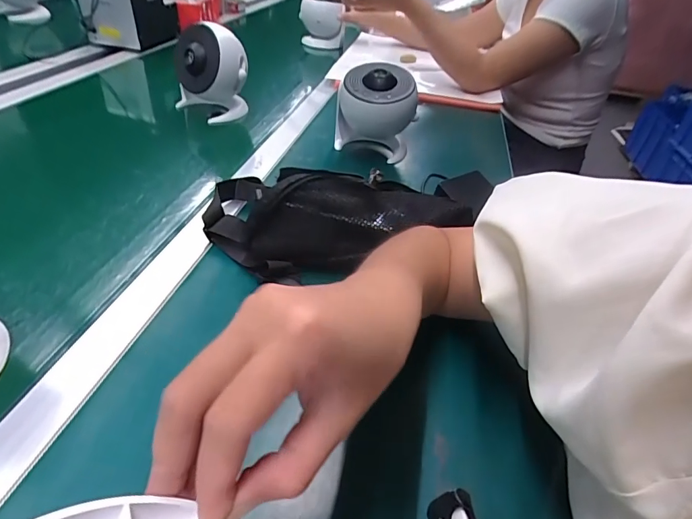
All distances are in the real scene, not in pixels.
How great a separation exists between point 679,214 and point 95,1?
1.135m

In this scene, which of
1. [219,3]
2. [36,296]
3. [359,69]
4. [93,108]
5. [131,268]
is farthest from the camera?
[219,3]

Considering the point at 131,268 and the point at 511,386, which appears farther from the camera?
the point at 131,268

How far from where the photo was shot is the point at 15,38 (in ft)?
4.101

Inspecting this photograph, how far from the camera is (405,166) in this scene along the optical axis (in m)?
0.667

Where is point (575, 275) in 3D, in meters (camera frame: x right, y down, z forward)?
(0.132, 0.009, 0.238)

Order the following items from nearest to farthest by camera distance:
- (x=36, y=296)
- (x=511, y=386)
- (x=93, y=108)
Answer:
1. (x=511, y=386)
2. (x=36, y=296)
3. (x=93, y=108)

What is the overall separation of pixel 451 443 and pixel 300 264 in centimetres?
21.7

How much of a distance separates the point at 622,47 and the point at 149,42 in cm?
103.4

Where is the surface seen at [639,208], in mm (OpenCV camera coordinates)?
(168, -29, 237)

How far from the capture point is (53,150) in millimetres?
1102

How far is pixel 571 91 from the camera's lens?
3.156 ft

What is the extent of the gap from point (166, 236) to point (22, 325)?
15.6 centimetres

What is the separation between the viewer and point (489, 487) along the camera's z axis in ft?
0.929

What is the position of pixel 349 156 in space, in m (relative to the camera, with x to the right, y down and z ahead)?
(0.006, -0.164, 0.683)

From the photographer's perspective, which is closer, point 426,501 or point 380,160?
point 426,501

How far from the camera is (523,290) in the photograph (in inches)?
10.80

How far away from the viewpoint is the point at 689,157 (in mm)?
1639

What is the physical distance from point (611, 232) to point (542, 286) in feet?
0.159

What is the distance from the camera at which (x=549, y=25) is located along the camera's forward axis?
3.286ft

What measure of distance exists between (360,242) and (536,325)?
0.661 feet

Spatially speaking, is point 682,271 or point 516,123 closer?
point 682,271

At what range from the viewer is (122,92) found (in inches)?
40.69
